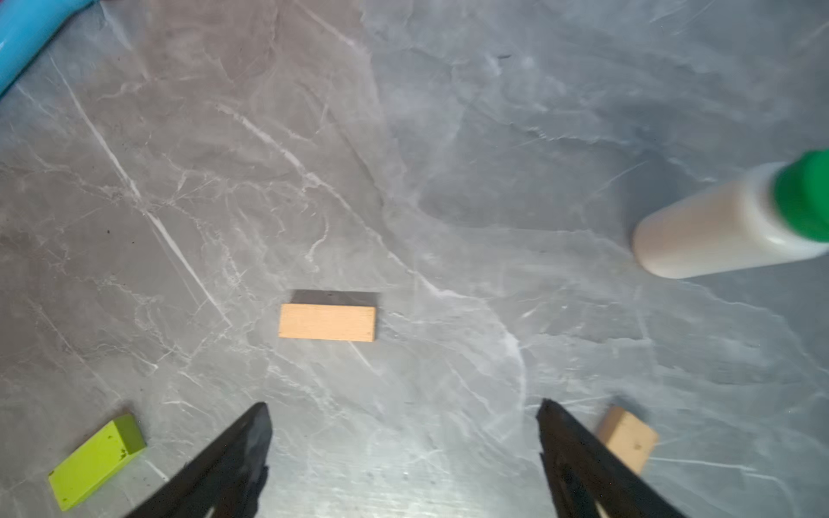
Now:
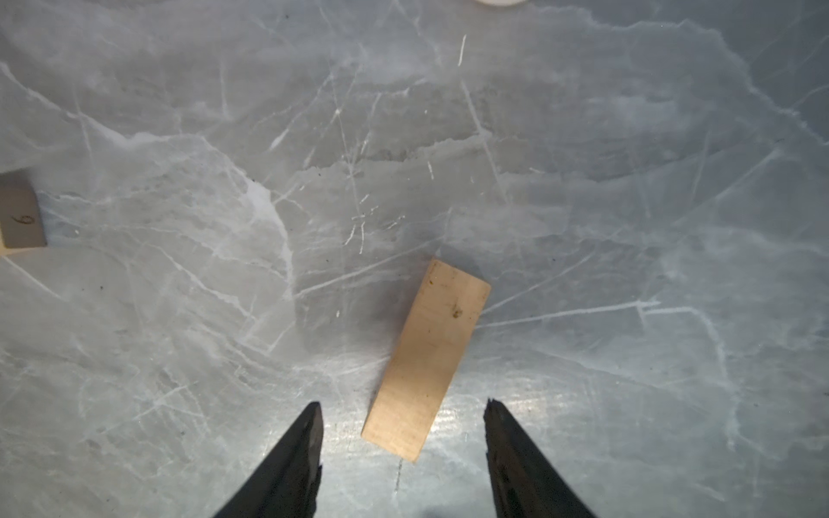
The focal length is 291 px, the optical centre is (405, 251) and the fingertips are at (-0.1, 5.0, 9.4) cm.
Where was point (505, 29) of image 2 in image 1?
[663, 287]
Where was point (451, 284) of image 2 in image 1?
[635, 427]
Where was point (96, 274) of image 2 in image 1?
[401, 363]
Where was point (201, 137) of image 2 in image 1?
[483, 301]
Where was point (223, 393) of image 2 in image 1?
[466, 461]
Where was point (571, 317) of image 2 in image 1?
[698, 465]
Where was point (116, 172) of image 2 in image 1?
[428, 308]
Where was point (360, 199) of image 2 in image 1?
[571, 359]
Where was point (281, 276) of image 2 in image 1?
[517, 393]
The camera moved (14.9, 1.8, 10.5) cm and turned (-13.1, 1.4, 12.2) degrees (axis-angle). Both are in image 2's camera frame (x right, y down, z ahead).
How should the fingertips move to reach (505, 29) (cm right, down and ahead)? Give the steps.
Match in image 1: (663, 287)
Lens distortion: small
With the camera's turn undone = (663, 287) rotated by (13.1, -1.4, -12.2) degrees = (650, 166)
Parallax in x = 650 − 505 = 145 px
Pixels from centre = 650 − 405 = 245 px
Depth = (focal length × move right − pixels from centre × move ahead) ÷ parallax = (291 × 14.9 − 245 × 10.5) ÷ 145 = (4335.9 − 2572.5) ÷ 145 = 1763.4 ÷ 145 = 12.2 cm
Right of the camera ≈ 4.2 cm
Down from the camera ≈ -8.7 cm
Offset = (right, down, depth) − fingertips = (4.2, -8.7, 12.2) − (-0.1, 5.0, 9.4) = (4.3, -13.7, 2.8) cm
Would closing now pinch that exact spot? no
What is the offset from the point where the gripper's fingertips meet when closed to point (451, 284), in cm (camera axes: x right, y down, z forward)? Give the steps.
Match in image 1: (635, 427)
Lens distortion: small
With the camera's turn undone = (635, 427) rotated by (13.1, -1.4, -12.2) degrees = (627, 300)
Parallax in x = 627 − 451 = 176 px
Pixels from centre = 627 − 405 = 222 px
Depth = (focal length × move right − pixels from centre × move ahead) ÷ parallax = (291 × 14.9 − 222 × 10.5) ÷ 176 = (4335.9 − 2331) ÷ 176 = 2004.9 ÷ 176 = 11.4 cm
Right of the camera = (x − centre x) × depth ÷ focal length = (451 − 405) × 11.4 ÷ 291 = 1.8 cm
Down from the camera = (y − centre y) × depth ÷ focal length = (284 − 251) × 11.4 ÷ 291 = 1.3 cm
Offset = (right, down, depth) − fingertips = (1.8, 1.3, 11.4) − (-0.1, 5.0, 9.4) = (1.9, -3.7, 2.0) cm
Would closing now pinch that exact spot? no
